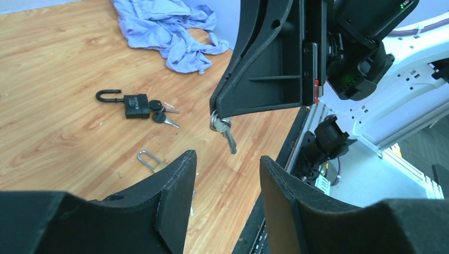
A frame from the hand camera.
The straight-line distance between the gripper tips and the key located at 159,118 is 39.2 cm.
The along-axis distance from the fingertips to the brass padlock located at 150,166 works out to 14.4 cm.
The black padlock located at 136,101 is located 39.9 cm from the end effector's fingertips.
